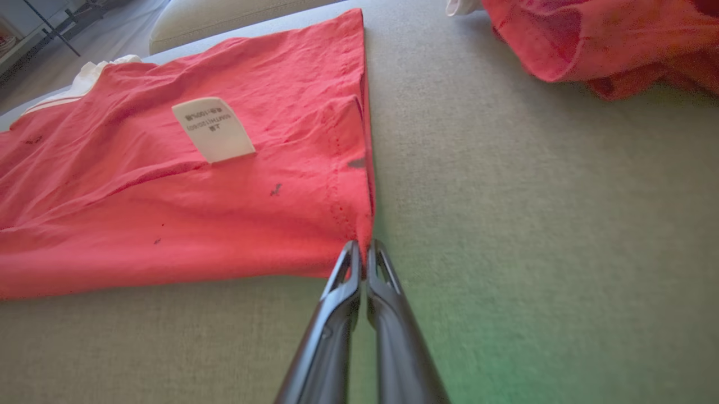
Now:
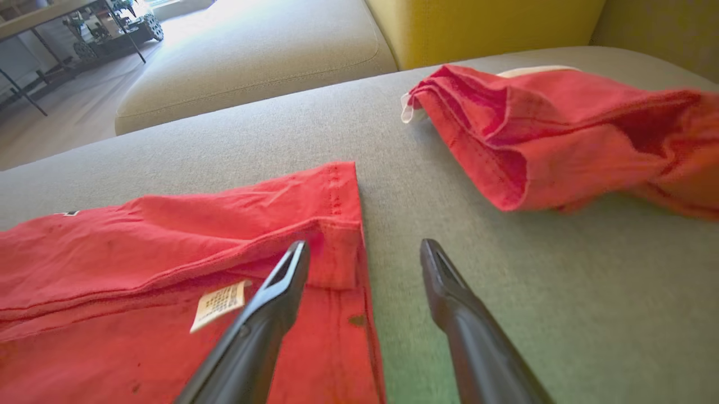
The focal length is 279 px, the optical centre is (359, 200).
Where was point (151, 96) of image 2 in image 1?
[183, 18]
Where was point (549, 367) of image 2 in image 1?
[581, 228]
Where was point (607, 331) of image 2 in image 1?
[644, 201]
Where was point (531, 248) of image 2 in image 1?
[574, 130]
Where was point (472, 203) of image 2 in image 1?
[516, 91]
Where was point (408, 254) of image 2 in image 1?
[446, 135]
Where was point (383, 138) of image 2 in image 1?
[424, 35]
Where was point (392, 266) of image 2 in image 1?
[430, 144]
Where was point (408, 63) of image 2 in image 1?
out of view
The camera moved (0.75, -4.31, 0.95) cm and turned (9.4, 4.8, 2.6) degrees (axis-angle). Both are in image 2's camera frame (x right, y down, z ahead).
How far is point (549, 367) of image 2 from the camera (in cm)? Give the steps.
In image 1: (581, 228)
Lens distortion: small
Without the rotation = (581, 228) rotated by (-9.4, -4.8, -2.6) degrees = (552, 263)
Shift in y = 263 - 367 = -104 px
Pixels from centre = 263 - 200 = 63 px
Depth = (focal length · move down - pixels from centre · move ahead) / shift = (279 · (-4.31) - 63 · 0.95) / (-104) = (-1202.49 - 59.85) / (-104) = -1262.34 / (-104) = 12.1 cm
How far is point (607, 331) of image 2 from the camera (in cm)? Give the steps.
In image 1: (644, 201)
Lens distortion: too large to triangulate
Depth ≈ 12.0 cm
